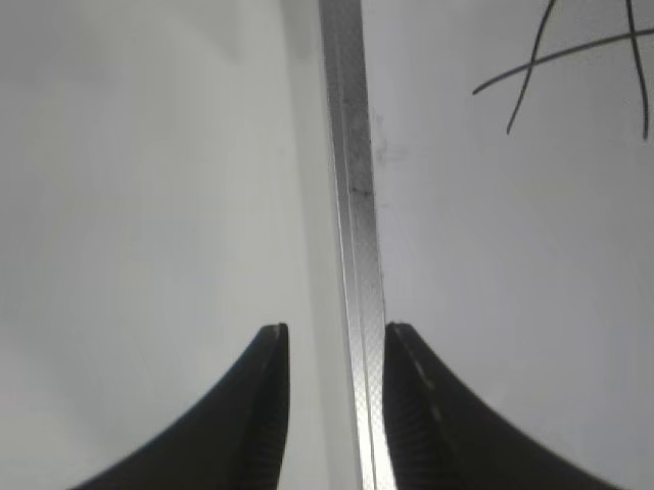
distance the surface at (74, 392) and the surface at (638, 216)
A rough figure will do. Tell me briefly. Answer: distance from the surface at (74, 392) to the surface at (638, 216) is roughly 28 cm
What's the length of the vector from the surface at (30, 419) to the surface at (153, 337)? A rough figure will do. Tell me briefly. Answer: The real-world distance between the surface at (30, 419) and the surface at (153, 337) is approximately 8 cm.
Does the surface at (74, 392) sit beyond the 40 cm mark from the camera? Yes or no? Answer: No.
